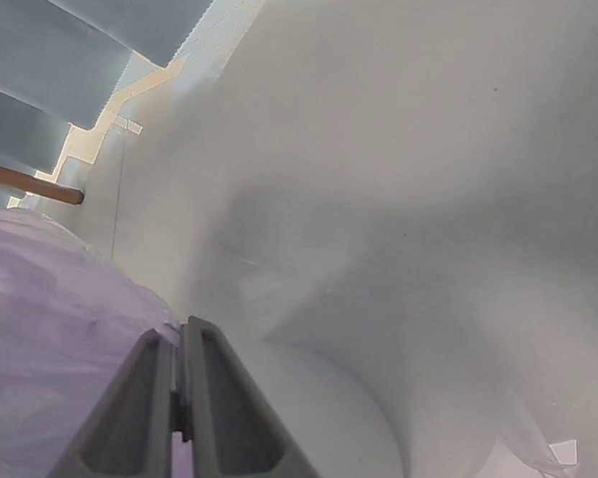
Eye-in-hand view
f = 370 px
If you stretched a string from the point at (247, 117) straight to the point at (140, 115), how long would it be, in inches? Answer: 9.3 in.
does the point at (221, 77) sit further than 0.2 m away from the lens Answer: Yes.
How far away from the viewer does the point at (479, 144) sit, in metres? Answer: 0.231 m.
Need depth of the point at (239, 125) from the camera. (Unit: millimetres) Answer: 363 mm.
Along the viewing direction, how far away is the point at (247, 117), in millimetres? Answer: 359 mm.
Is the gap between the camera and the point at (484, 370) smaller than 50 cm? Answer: Yes.
